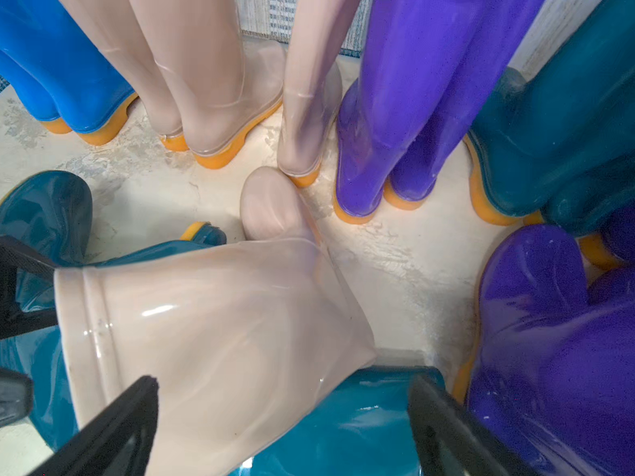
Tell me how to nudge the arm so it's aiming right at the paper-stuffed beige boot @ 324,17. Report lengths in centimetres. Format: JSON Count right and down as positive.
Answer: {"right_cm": 2.6, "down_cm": -13.2}
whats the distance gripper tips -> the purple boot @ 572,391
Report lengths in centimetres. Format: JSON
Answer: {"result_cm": 16.7}
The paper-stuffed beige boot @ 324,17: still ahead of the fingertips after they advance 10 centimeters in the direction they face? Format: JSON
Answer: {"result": true}
